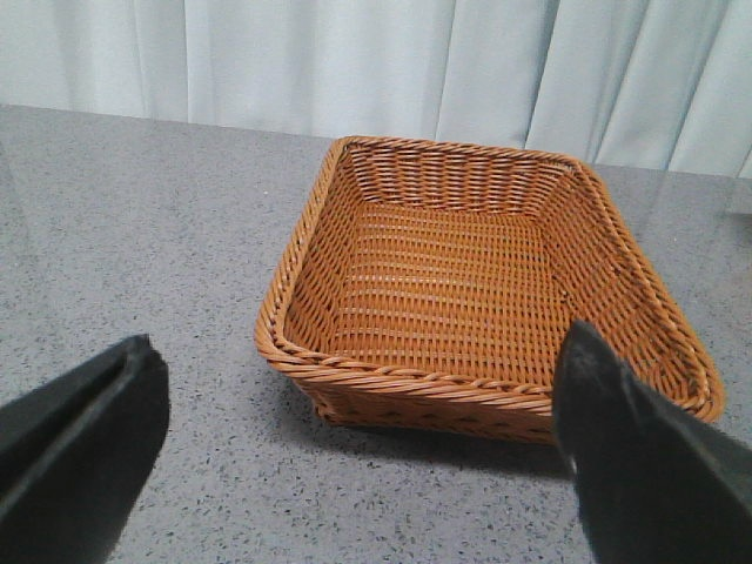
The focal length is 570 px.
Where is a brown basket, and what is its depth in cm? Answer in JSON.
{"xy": [440, 267], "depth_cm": 47.1}
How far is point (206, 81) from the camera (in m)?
0.709
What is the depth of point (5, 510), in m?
0.063
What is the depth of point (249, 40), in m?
0.681
